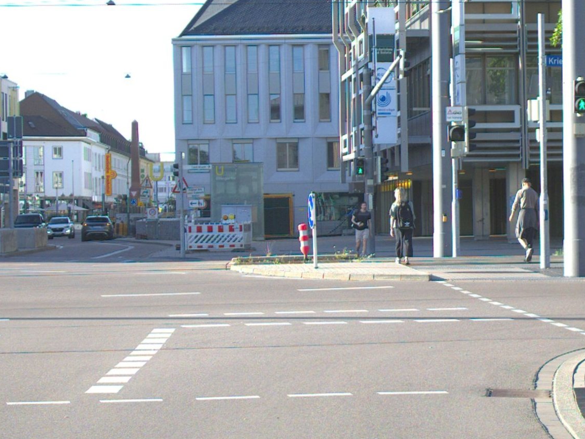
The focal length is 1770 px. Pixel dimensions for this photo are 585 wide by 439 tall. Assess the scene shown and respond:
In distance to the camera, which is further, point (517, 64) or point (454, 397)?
point (517, 64)

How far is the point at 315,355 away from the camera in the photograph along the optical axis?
16.8m

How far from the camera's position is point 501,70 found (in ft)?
218

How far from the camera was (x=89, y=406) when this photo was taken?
1286 cm

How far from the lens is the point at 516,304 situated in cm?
2398

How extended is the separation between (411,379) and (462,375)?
1.59ft

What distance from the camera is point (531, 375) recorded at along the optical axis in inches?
584

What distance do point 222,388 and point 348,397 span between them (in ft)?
3.92

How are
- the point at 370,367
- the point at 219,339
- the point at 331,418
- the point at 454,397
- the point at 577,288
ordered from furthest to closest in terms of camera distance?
the point at 577,288 > the point at 219,339 > the point at 370,367 > the point at 454,397 > the point at 331,418

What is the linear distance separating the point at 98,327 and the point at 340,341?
350 centimetres

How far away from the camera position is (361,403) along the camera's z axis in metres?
13.0

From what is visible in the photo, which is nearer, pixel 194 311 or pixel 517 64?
pixel 194 311

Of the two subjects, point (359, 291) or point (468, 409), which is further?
point (359, 291)

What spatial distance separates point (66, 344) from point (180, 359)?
2384mm

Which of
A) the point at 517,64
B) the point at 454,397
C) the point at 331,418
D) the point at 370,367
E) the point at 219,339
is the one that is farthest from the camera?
the point at 517,64

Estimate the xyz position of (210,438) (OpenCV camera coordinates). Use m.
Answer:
(-0.51, 1.36, 11.12)

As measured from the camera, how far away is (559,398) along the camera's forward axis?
13396 millimetres

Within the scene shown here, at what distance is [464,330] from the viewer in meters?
19.9

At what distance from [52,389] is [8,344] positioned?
4.72 meters

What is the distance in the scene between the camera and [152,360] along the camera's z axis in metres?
16.6

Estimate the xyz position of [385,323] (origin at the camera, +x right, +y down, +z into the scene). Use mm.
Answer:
(1091, 1221, 20871)

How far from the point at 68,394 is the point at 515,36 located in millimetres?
54292

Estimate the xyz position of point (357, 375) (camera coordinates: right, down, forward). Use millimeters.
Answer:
(545, 1298, 14887)
